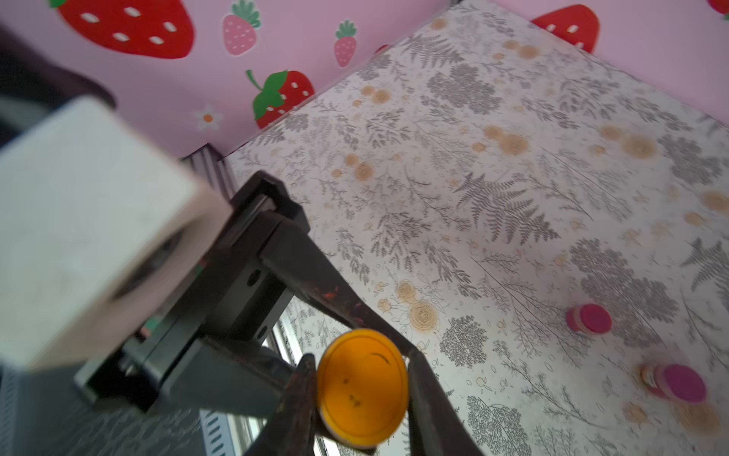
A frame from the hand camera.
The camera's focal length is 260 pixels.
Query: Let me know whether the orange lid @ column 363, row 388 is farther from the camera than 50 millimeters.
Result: yes
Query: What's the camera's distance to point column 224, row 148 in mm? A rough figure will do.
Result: 650
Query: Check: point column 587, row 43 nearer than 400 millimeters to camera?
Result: no
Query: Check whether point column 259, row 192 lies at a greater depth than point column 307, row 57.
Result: no
